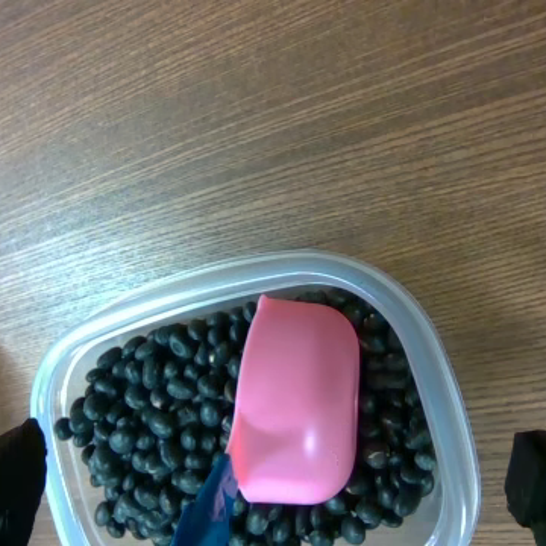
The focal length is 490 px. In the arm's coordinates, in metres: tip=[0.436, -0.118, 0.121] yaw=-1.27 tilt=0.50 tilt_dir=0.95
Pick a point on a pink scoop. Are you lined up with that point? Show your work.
Pink scoop: at (294, 423)
Where the gripper would land: (355, 368)
Gap right in the image ≈ -0.016 m
Gap up in the image ≈ -0.015 m
Image right, in the arm's axes = (cos(yaw), sin(yaw)) = (cos(-1.27), sin(-1.27)) = (0.296, -0.955)
Image up, in the arm's axes = (-sin(yaw), cos(yaw)) = (0.955, 0.296)
Move = gap right * image right + gap up * image up = -0.016 * (0.296, -0.955) + (-0.015) * (0.955, 0.296) = (-0.019, 0.011) m
Goal = tip + move = (0.436, -0.118) + (-0.019, 0.011) = (0.417, -0.107) m
Distance to move = sqrt((-0.019)^2 + 0.011^2) = 0.022 m
Lined up (within 0.02 m)? 0.022 >= 0.02, so no
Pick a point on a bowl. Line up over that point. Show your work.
Bowl: at (196, 293)
Where the gripper would land: (355, 368)
Gap right in the image ≈ -0.053 m
Gap up in the image ≈ 0.025 m
Image right, in the arm's axes = (cos(yaw), sin(yaw)) = (cos(-1.27), sin(-1.27)) = (0.296, -0.955)
Image up, in the arm's axes = (-sin(yaw), cos(yaw)) = (0.955, 0.296)
Move = gap right * image right + gap up * image up = -0.053 * (0.296, -0.955) + 0.025 * (0.955, 0.296) = (0.008, 0.058) m
Goal = tip + move = (0.436, -0.118) + (0.008, 0.058) = (0.444, -0.060) m
Distance to move = sqrt(0.008^2 + 0.058^2) = 0.059 m
Lined up already (within 0.02 m)? 0.059 >= 0.02, so no
